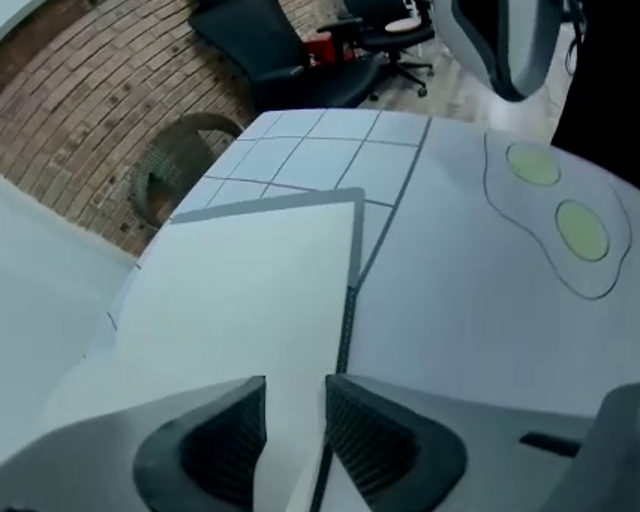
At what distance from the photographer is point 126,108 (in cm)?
68.0

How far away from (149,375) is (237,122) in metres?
1.380

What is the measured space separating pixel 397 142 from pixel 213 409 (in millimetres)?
224

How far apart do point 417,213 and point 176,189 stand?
110.5 cm

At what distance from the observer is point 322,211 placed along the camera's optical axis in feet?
0.566

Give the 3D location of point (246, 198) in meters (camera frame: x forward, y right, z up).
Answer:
(0.211, -0.071, 0.057)

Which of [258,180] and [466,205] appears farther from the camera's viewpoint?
[258,180]

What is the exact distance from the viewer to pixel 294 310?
0.457 ft

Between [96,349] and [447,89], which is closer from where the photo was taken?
[96,349]

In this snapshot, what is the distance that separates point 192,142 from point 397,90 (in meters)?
1.581

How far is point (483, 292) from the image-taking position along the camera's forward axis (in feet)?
0.377

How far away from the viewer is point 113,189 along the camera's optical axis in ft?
2.494

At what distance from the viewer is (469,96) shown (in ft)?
4.343

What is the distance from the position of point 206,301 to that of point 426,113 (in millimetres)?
1752

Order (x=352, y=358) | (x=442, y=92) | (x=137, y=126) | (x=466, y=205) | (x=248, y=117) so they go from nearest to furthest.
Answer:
(x=352, y=358) < (x=466, y=205) < (x=137, y=126) < (x=248, y=117) < (x=442, y=92)

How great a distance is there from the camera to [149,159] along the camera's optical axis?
0.792m

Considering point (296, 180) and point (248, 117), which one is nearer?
point (296, 180)

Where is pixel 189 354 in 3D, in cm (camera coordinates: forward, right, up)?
(14.4, -9.7, -7.4)

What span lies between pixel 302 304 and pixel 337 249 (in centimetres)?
4.4

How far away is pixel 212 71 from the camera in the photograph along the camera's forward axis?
0.913 metres

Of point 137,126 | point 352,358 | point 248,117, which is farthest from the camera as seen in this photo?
point 248,117

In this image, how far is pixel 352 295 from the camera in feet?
0.444

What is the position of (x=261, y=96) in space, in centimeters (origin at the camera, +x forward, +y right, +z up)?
(94.5, -26.5, 77.3)
